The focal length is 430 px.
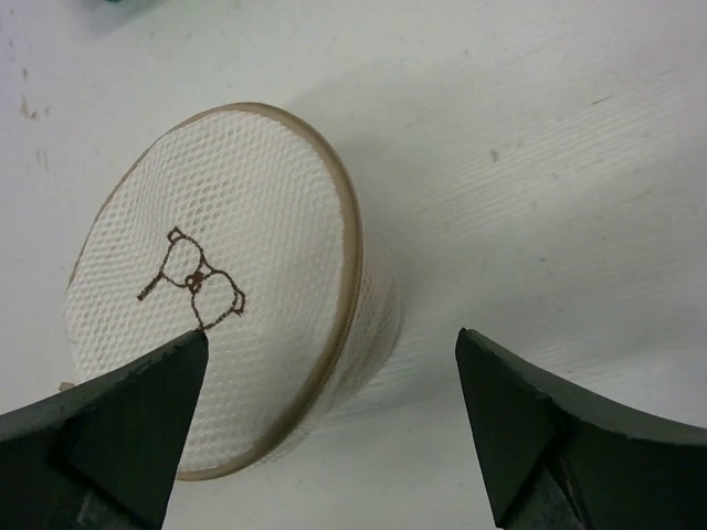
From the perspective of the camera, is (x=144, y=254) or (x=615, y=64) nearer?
(x=144, y=254)

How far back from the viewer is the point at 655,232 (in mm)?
231

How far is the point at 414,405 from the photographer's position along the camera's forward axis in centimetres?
27.5

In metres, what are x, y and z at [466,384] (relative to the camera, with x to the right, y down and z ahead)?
(0.034, 0.038, 0.139)

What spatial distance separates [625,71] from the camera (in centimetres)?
23.2

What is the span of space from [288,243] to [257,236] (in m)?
0.016

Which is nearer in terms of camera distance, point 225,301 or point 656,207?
point 225,301

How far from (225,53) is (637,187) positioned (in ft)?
0.922

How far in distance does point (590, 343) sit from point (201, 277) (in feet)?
0.691

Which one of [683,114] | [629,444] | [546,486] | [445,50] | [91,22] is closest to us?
[629,444]

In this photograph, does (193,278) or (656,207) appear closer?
(193,278)

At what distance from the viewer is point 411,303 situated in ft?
0.895

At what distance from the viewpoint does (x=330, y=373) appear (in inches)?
6.02

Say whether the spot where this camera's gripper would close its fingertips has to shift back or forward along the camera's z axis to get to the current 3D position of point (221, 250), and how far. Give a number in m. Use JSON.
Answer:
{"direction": "forward", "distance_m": 0.032}

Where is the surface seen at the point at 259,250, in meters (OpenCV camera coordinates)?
(-0.041, -0.007, 0.174)

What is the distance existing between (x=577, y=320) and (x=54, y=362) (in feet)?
1.346

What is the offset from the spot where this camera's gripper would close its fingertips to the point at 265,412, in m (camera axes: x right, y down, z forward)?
(-0.026, 0.028, 0.007)

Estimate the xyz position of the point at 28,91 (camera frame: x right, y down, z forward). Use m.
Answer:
(-0.286, -0.152, 0.366)

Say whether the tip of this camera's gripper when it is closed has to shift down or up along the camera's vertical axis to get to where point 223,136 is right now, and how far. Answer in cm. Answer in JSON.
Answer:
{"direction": "up", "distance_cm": 8.2}

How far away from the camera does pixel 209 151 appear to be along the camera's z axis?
18.8 centimetres

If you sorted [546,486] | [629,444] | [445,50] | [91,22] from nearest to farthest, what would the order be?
[629,444], [546,486], [445,50], [91,22]

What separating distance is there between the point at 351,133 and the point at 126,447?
0.230 m

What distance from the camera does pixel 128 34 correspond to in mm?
332

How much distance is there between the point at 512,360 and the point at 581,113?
186 mm

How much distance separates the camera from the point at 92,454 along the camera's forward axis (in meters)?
0.082

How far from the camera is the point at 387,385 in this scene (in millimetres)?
280

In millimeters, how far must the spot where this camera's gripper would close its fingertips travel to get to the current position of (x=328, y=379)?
16
